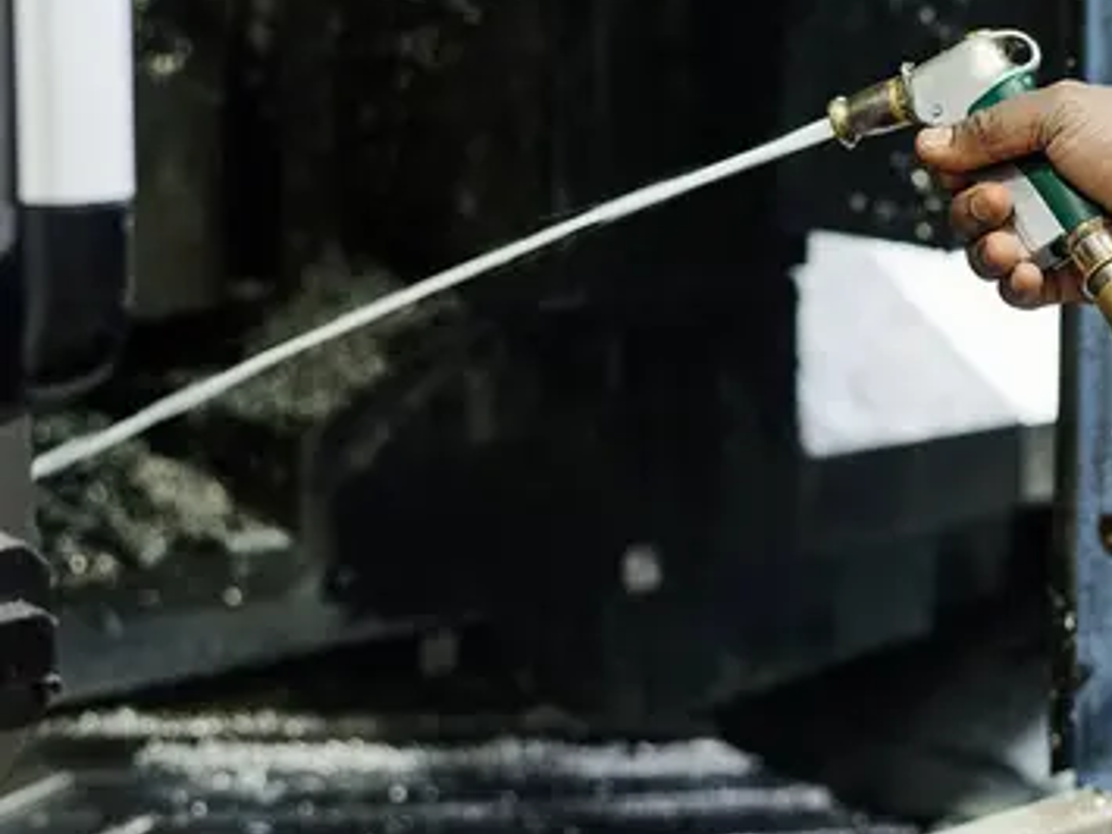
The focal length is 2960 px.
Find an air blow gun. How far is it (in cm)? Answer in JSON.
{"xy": [1063, 233], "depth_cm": 133.0}
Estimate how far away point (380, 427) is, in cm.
160.4
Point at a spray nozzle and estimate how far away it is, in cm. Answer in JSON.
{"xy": [938, 86], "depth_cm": 135.7}
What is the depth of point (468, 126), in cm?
158.8
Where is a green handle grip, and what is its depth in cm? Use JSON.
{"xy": [1041, 167], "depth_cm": 134.5}
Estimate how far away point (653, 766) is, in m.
1.689
